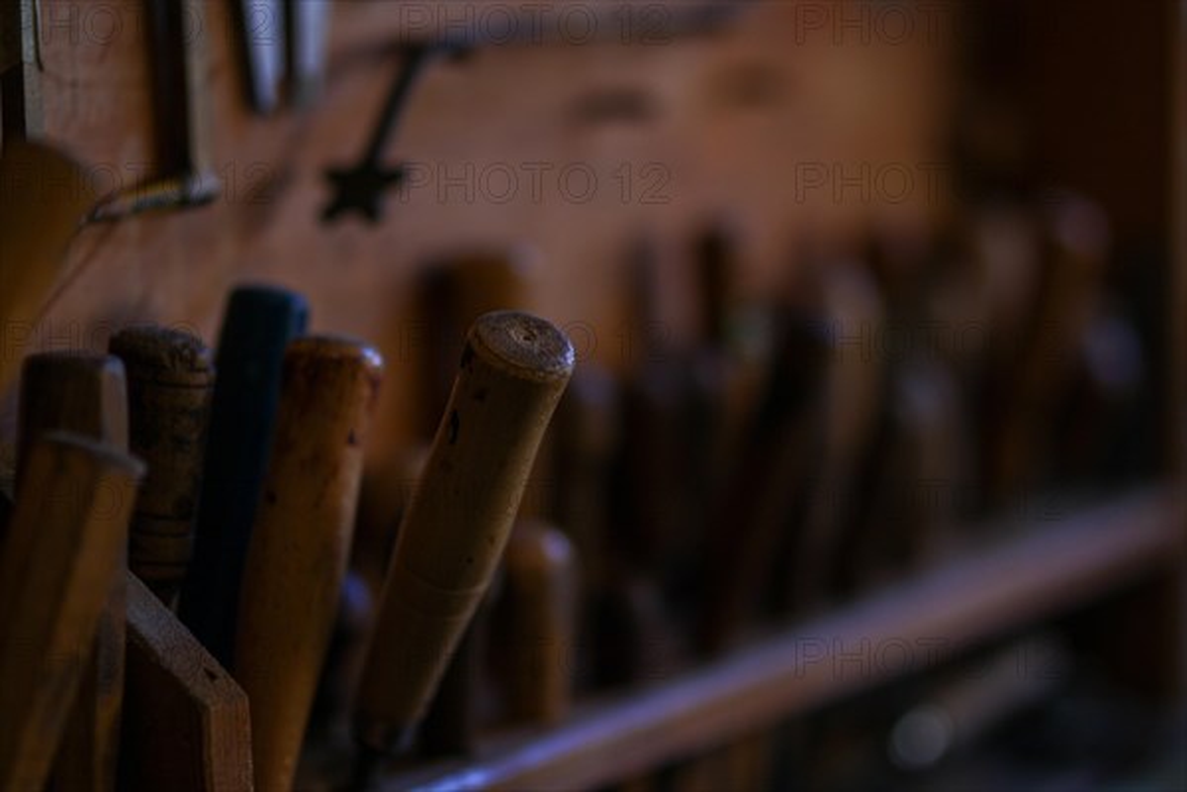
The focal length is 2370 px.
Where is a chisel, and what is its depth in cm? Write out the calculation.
Location: (457, 521)
Opposite edges: (363, 787), (533, 319)
Apparent size = sqrt((533 - 363)^2 + (787 - 319)^2) = 498 px
Physical size: about 14.2 cm
Depth = focal length * physical size / apparent size = 2370 * 14.2 / 498 = 67.6 cm
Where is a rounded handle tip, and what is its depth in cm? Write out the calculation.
Location: (521, 347)
Opposite edges: (471, 331), (574, 363)
Apparent size = sqrt((574 - 471)^2 + (363 - 331)^2) = 108 px
Physical size: about 3.0 cm
Depth = focal length * physical size / apparent size = 2370 * 3.0 / 108 = 65.8 cm
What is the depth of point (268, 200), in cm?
90.0
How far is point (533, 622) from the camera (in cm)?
84.5
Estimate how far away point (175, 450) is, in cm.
67.8
